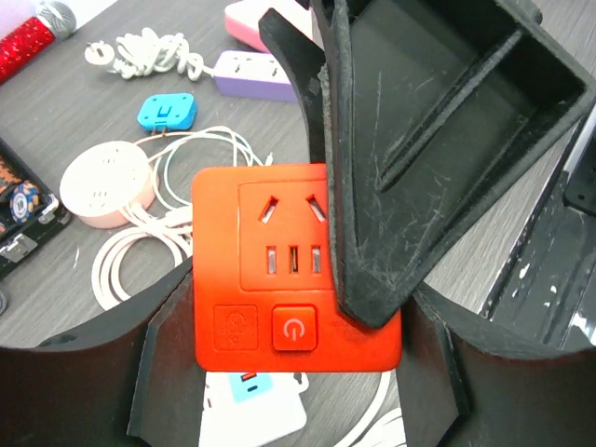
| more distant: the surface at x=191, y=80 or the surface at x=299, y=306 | The surface at x=191, y=80 |
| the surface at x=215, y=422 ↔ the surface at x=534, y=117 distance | 307 mm |
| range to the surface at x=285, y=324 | 110 mm |
